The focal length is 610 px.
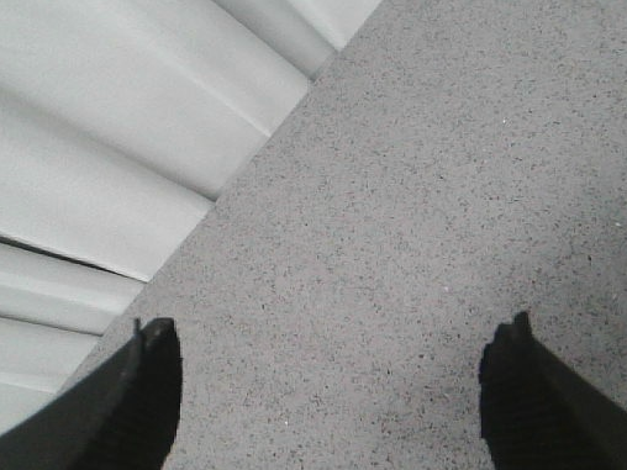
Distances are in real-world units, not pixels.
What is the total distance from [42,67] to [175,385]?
0.418m

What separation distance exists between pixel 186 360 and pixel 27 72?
27.4 centimetres

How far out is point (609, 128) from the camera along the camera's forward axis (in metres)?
0.416

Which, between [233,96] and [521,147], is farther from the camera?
[233,96]

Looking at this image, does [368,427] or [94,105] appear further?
[94,105]

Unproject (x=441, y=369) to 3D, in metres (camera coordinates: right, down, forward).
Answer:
(0.089, 0.093, 0.428)

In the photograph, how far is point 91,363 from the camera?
2.048 ft

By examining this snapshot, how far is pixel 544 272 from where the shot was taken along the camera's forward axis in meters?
0.410

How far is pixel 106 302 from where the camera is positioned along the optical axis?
607 millimetres

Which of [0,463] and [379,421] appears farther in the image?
[379,421]

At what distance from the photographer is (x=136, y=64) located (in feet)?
1.563

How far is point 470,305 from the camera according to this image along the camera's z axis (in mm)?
431

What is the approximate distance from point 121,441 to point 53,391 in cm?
60.8

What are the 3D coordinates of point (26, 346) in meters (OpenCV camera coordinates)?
(-0.263, 0.101, 0.582)

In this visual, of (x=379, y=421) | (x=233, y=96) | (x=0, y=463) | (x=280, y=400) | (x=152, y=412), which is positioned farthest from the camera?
(x=233, y=96)

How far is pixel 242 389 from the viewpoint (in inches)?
20.35

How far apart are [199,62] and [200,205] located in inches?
6.26

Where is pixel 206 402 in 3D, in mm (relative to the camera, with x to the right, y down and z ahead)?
(-90, 141, 533)

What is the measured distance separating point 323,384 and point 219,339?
118 millimetres

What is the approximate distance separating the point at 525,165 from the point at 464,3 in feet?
0.570

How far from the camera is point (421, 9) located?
1.790 ft

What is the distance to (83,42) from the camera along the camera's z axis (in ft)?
1.475

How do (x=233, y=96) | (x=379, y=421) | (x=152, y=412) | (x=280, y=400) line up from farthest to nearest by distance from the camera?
(x=233, y=96), (x=280, y=400), (x=379, y=421), (x=152, y=412)
